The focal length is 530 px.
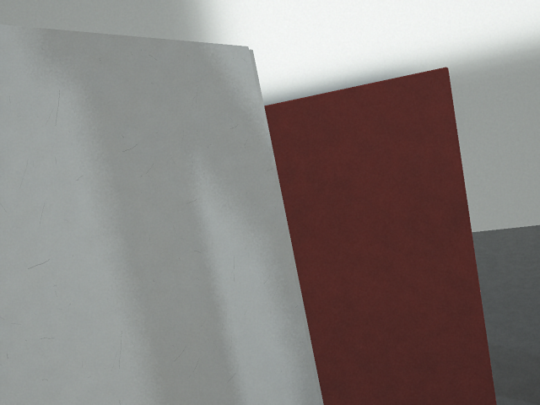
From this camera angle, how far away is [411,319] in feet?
5.127

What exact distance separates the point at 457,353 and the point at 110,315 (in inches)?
58.71

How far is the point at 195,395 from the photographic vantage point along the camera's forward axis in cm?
29.1

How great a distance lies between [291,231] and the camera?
1.626 metres

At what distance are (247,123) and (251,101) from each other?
0.78 inches

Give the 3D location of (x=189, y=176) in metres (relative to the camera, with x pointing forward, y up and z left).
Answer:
(0.309, 0.015, 0.047)

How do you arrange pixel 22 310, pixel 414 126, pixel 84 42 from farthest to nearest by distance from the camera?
pixel 414 126 > pixel 84 42 > pixel 22 310

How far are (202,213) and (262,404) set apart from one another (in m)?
0.140

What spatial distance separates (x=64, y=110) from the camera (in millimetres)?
230

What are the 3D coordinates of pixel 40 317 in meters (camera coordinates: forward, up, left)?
(0.207, -0.045, 0.090)

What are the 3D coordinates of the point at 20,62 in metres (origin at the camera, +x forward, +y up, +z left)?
(0.212, 0.056, 0.100)

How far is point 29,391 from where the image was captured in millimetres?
199

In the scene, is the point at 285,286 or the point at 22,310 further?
the point at 285,286

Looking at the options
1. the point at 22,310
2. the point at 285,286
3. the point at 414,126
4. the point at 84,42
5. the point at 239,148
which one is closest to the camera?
the point at 22,310

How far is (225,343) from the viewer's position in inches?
12.76

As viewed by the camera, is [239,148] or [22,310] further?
[239,148]

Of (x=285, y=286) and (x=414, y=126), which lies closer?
(x=285, y=286)

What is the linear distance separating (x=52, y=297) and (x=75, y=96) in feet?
0.292

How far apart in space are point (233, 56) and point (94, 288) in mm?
207

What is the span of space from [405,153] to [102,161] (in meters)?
1.307

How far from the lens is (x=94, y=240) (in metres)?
0.237

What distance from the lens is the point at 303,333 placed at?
429mm

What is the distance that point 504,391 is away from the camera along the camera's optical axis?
6.970 feet
